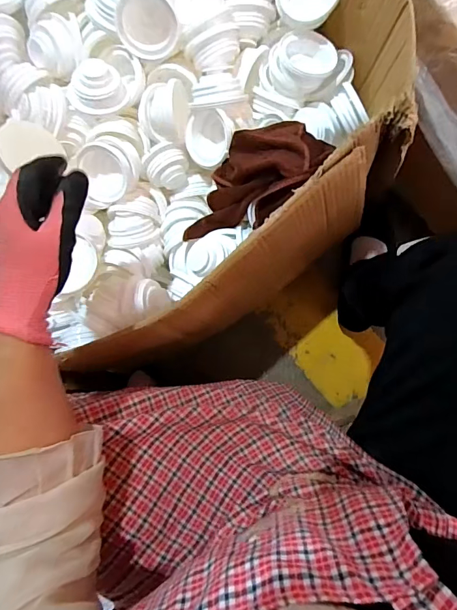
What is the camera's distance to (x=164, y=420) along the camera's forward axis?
1.393ft

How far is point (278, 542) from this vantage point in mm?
272

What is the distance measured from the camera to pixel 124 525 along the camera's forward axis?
39.7 cm

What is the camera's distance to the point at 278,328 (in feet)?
2.643

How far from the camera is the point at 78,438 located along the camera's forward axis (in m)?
0.337

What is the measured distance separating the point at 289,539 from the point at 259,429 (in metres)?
0.189

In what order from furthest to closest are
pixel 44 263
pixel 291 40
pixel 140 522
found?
1. pixel 291 40
2. pixel 140 522
3. pixel 44 263

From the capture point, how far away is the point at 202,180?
57.8 cm

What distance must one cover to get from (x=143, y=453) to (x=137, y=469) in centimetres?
1.6

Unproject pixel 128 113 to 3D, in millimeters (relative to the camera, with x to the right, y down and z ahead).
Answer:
(-135, -257, 534)

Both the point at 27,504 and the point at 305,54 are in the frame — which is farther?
the point at 305,54

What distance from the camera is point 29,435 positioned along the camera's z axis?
30.9 cm

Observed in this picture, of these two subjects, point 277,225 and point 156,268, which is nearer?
point 277,225

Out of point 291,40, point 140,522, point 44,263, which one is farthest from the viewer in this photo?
point 291,40

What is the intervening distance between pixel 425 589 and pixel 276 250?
1.112 ft

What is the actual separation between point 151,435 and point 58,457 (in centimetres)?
11.8

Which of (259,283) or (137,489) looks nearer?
(137,489)

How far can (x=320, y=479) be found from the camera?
40.5 centimetres

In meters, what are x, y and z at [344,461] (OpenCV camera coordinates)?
(0.118, 0.160, 0.417)

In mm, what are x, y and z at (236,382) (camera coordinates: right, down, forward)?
(13, 118, 618)

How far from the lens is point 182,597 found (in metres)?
0.263

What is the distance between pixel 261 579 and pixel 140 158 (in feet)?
1.585

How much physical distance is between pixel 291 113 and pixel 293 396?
39.3 centimetres
